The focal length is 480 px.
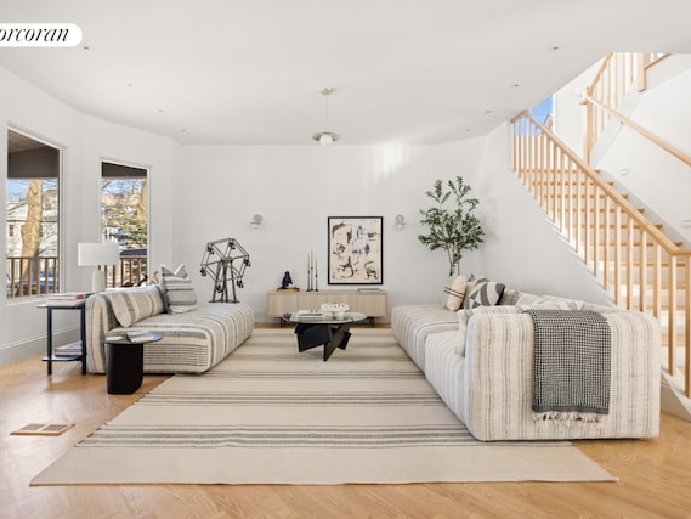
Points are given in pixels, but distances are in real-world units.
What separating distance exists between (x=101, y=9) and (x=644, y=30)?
405 cm

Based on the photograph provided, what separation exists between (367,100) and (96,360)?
151 inches

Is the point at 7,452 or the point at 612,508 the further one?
the point at 7,452

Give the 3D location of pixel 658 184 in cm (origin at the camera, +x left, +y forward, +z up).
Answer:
(-330, 509, 79)

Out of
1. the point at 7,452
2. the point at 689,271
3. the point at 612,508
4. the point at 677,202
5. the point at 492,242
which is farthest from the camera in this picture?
the point at 492,242

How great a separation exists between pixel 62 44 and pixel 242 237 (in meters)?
4.36

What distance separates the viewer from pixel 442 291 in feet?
24.7

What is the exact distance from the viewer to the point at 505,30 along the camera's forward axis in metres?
3.72

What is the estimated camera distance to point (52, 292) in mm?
5430

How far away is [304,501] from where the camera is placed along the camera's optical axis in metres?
2.00

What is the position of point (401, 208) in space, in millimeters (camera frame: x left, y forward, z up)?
(-887, 7611, 810)

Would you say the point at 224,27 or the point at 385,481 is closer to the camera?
the point at 385,481

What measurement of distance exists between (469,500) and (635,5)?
11.2 feet

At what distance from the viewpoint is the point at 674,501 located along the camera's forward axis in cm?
204

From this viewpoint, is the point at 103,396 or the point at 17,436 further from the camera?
the point at 103,396

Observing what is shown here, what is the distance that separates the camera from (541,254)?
17.5 feet

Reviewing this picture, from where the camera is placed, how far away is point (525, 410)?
104 inches

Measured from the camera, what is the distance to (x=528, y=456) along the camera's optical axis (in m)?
2.48

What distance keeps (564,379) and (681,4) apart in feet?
9.05

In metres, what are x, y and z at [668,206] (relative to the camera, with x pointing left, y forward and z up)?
(-3.31, 4.94, 0.55)

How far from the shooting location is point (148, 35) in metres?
3.74

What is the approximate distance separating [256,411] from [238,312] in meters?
2.24

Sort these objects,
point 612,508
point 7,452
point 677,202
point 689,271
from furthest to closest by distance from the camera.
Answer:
1. point 677,202
2. point 689,271
3. point 7,452
4. point 612,508
